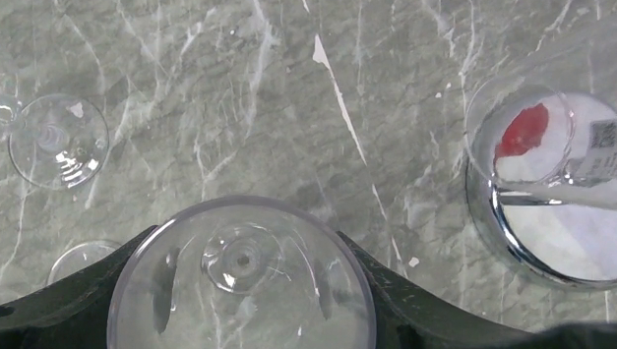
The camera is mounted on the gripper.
Q1. The grey marbled tabletop near (x=244, y=68) from the surface at (x=13, y=196), distance in centimeters? Answer in a sentence.
A1. The real-world distance between the grey marbled tabletop near (x=244, y=68) and the surface at (x=13, y=196) is approximately 18.4 centimetres.

Q2. is the grey marbled tabletop near (x=244, y=68) further away than 51 centimetres from cam
A2. No

Q3. Say the depth of the surface at (x=228, y=71). I need it in centimeters. Answer in a sentence.
A3. The z-distance from the camera to the surface at (x=228, y=71) is 30.3 centimetres.

Q4. 20 centimetres: is the surface at (x=416, y=110) farther than that from the camera?
A4. Yes

Q5. Could you work out the distance between the surface at (x=570, y=241) and the surface at (x=532, y=44) in centimeters? Answer in a sentence.
A5. The real-world distance between the surface at (x=570, y=241) and the surface at (x=532, y=44) is approximately 14.7 centimetres.

Q6. Can you tell if the surface at (x=377, y=246) is more than 13 centimetres away from the camera?
A6. Yes

Q7. Length of the straight line joining the surface at (x=228, y=71) and the surface at (x=377, y=246) in centimeters? Answer in a sentence.
A7. Between the surface at (x=228, y=71) and the surface at (x=377, y=246), the distance is 16.3 centimetres.

